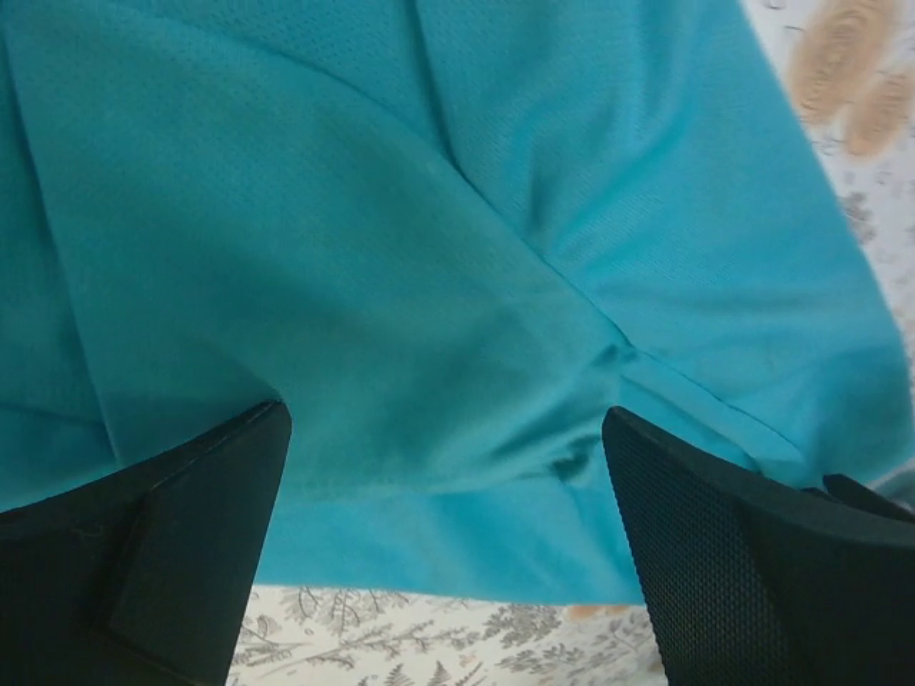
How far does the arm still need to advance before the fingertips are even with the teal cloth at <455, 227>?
3.2 centimetres in the pointing direction.
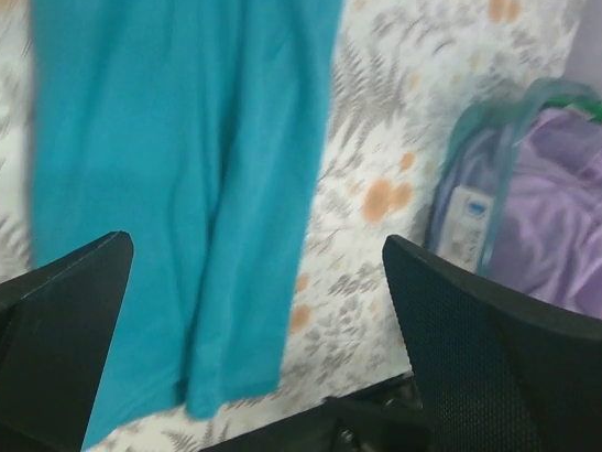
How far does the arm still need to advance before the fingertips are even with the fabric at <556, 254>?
13.6 centimetres in the pointing direction.
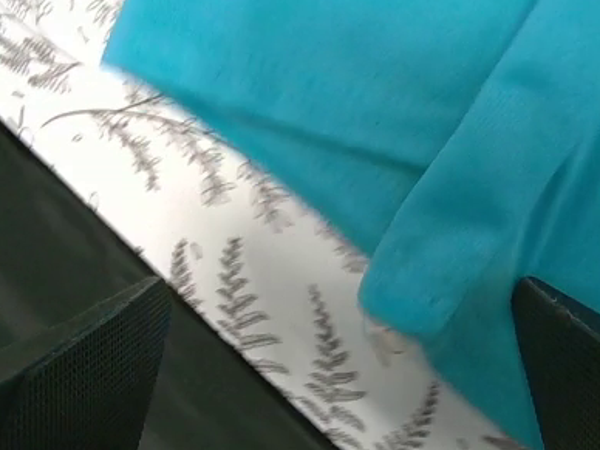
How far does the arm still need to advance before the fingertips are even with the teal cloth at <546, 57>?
2.6 centimetres in the pointing direction.
